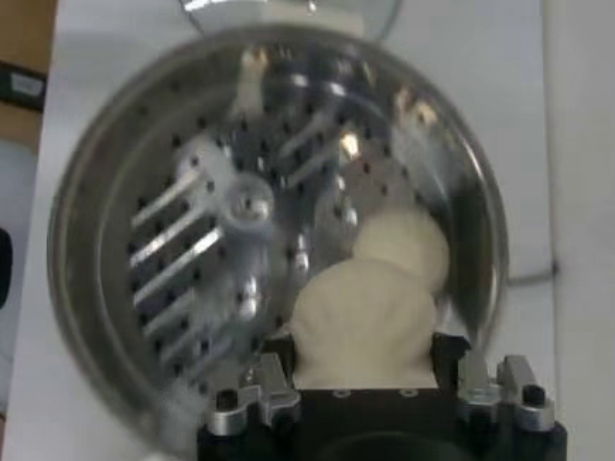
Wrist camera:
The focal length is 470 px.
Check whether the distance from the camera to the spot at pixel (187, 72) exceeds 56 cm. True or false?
False
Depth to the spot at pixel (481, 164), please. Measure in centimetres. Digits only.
32.2
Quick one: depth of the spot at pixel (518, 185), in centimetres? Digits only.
56.1
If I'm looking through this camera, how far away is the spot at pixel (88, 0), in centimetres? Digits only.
54.5
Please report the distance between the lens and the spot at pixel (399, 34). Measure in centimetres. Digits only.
57.4
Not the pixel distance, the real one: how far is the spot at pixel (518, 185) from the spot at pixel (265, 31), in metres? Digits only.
0.384
